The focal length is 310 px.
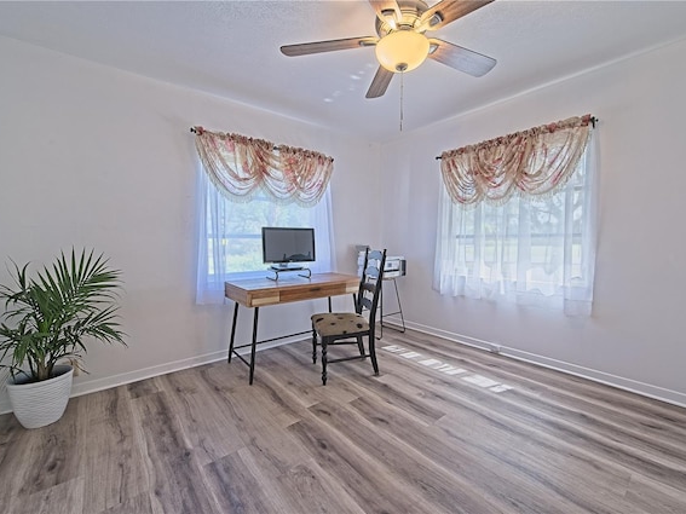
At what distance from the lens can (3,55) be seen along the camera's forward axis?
6.77 ft

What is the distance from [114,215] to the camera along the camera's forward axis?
96.1 inches

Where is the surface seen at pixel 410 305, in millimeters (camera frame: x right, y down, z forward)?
(842, 600, 3883)

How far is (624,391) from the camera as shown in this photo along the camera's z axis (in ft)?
7.48

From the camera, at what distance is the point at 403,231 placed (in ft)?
13.0

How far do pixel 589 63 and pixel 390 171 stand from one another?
218 cm

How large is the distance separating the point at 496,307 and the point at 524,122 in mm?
1730

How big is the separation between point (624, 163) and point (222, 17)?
2899 millimetres

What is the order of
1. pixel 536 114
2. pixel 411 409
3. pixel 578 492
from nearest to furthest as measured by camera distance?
pixel 578 492 < pixel 411 409 < pixel 536 114

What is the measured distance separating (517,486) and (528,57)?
265 cm

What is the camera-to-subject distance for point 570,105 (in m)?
2.53

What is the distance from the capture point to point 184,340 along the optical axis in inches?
109

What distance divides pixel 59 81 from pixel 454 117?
335 centimetres

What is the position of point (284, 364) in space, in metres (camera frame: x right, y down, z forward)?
(-0.52, 0.97, 2.85)

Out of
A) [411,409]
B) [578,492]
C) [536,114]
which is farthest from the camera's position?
[536,114]

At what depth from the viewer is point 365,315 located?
403cm

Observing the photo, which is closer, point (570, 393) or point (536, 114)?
point (570, 393)

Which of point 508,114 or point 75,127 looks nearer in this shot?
point 75,127

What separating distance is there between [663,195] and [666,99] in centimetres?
65

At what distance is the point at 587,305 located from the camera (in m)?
2.44

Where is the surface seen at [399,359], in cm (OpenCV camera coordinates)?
(53, 95, 290)

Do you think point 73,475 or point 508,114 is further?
point 508,114

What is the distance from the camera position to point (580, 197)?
2.44m
